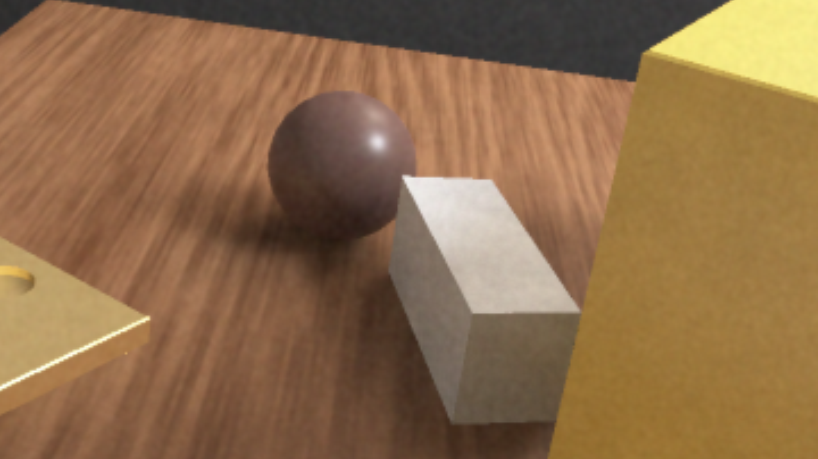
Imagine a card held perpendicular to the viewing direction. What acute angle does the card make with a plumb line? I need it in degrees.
26
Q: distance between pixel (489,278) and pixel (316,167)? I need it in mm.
91
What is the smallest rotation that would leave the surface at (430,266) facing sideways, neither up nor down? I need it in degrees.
0
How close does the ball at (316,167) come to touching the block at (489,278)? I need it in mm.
7
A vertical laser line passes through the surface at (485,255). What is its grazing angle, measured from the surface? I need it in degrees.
90
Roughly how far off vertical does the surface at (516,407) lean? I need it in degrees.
0
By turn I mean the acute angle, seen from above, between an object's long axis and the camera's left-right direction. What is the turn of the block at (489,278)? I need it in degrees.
77
